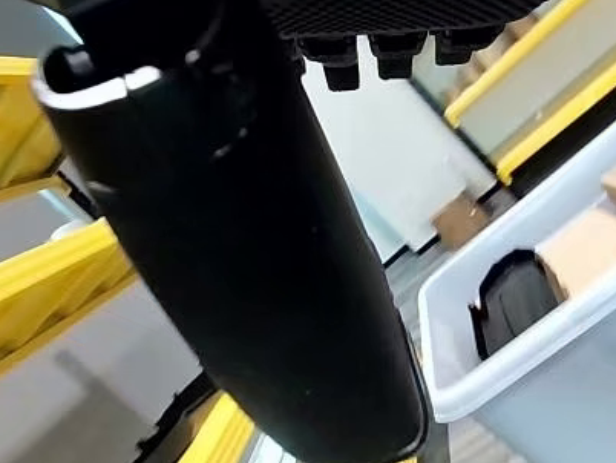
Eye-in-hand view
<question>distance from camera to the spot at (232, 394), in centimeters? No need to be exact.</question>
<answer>7 cm</answer>
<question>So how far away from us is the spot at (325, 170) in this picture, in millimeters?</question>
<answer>62 mm</answer>
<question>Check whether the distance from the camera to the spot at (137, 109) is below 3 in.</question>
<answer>yes</answer>
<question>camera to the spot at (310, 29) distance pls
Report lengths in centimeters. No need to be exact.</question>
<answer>7 cm</answer>
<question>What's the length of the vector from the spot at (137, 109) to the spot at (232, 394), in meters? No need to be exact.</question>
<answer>0.04 m</answer>
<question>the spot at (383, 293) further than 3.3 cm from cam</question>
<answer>yes</answer>
